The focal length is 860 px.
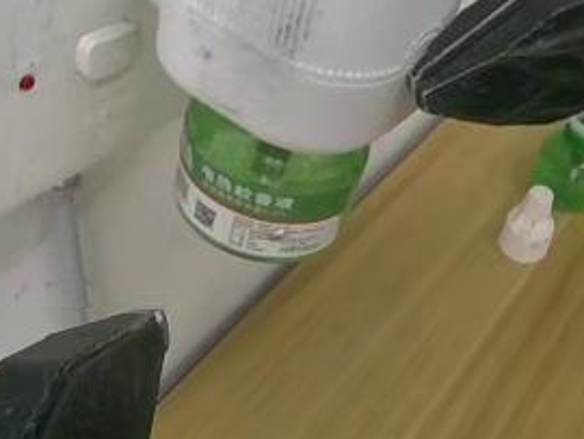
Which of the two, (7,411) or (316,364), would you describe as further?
(316,364)

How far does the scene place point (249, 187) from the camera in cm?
17.9

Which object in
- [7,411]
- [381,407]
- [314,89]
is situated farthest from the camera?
[381,407]

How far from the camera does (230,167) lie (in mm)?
179

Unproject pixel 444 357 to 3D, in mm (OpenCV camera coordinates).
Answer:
(73, 66, 400)

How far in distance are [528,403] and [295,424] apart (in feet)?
0.359

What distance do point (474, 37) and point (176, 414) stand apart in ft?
0.870

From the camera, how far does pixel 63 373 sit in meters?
0.077

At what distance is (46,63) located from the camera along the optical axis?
0.634 feet

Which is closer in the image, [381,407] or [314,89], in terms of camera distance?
[314,89]

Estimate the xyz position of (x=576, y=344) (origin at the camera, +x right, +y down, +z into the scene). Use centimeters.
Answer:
(14.1, 6.2, 41.0)

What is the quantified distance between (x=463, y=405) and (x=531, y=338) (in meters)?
0.054

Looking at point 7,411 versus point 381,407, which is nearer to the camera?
point 7,411

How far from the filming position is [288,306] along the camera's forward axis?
41.4 centimetres

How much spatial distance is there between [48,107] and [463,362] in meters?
0.258

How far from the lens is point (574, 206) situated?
0.452 m

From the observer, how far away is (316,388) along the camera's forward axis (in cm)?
38.8

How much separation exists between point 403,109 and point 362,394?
23.9 cm

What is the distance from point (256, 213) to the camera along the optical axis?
0.183m

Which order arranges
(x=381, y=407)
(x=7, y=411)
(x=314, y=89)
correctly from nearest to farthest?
(x=7, y=411), (x=314, y=89), (x=381, y=407)

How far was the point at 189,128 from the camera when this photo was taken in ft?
0.612

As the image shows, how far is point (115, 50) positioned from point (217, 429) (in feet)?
0.700

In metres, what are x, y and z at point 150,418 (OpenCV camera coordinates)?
(-0.016, 0.023, 0.098)
